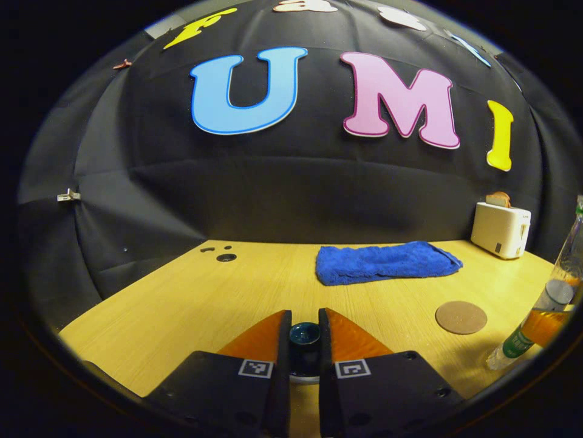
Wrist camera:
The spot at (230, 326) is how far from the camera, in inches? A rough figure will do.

9

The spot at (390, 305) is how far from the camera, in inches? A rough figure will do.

10

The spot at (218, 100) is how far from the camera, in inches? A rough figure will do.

16

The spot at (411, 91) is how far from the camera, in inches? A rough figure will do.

13

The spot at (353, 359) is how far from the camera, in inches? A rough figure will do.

3

